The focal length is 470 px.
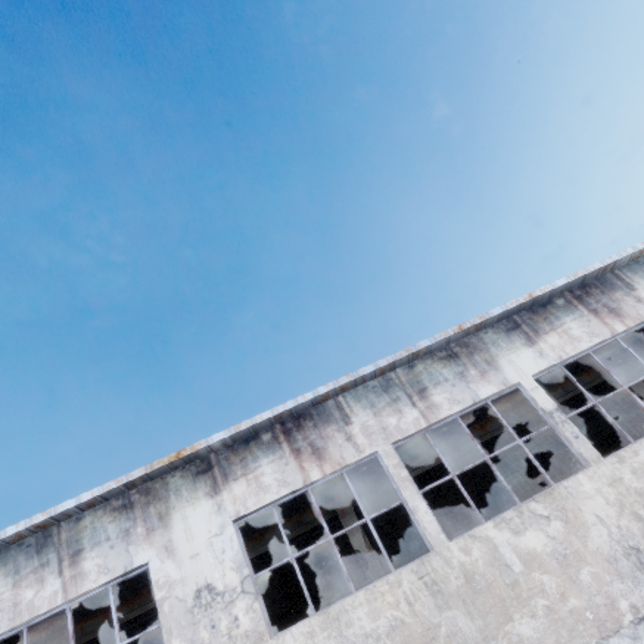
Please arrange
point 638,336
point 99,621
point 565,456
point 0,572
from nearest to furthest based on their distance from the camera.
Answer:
point 0,572
point 99,621
point 638,336
point 565,456

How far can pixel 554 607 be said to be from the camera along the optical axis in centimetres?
830

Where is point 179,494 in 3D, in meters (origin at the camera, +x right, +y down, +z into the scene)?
(-3.39, 4.19, 11.10)

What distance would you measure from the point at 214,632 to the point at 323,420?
17.0ft

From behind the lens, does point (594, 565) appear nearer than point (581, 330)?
Yes

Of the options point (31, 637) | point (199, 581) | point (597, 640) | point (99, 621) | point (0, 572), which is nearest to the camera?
point (597, 640)

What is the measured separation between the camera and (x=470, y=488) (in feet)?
77.8

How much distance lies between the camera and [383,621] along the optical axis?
28.3 feet

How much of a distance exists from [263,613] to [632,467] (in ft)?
28.4

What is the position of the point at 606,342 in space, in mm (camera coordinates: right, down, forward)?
(7673, 614, 12250)

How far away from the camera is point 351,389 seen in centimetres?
1231

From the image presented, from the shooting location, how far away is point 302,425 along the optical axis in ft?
38.8

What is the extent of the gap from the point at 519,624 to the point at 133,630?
1651cm

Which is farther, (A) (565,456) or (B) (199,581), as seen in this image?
(A) (565,456)

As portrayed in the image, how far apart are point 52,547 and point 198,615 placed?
4013 mm

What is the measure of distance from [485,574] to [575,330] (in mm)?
7012

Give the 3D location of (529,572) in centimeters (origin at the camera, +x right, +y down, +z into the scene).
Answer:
(421, 509, 877)

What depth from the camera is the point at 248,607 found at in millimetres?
9181

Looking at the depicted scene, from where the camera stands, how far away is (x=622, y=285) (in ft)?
43.5

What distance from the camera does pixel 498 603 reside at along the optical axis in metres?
8.50

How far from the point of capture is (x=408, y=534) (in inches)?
973

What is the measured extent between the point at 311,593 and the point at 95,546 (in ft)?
58.9
